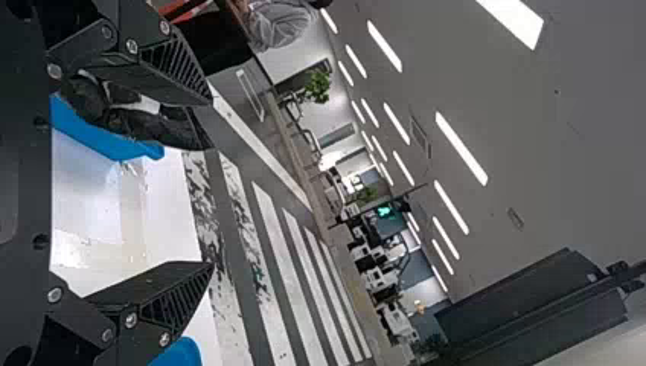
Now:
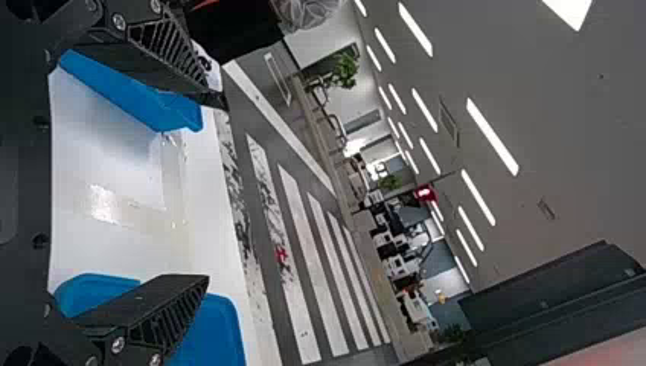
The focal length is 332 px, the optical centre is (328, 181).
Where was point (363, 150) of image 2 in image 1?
[338, 163]
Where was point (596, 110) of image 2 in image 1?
[554, 122]
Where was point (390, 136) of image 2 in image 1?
[365, 149]
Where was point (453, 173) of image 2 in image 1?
[426, 184]
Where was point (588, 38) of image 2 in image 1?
[544, 57]
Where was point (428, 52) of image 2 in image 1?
[398, 68]
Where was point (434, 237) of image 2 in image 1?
[411, 247]
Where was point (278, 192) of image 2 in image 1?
[252, 210]
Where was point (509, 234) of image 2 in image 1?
[482, 242]
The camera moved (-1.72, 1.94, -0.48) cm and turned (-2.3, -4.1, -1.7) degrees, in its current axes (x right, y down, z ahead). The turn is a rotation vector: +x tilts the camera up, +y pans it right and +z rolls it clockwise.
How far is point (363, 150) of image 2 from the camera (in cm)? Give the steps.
Match in image 1: (338, 163)
Lens distortion: small
Corrected for the turn = (338, 163) rotated by (2.3, 4.1, 1.7) degrees = (363, 150)
Disparity in x = 363 − 363 = 0 px, too small to triangulate
Depth ≈ 838.2 cm
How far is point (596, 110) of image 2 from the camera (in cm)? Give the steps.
Match in image 1: (554, 122)
Lens distortion: small
Corrected for the turn = (554, 122) rotated by (2.3, 4.1, 1.7) degrees = (595, 112)
Disparity in y = 112 − 110 = 2 px, too small to triangulate
Depth ≈ 243.3 cm
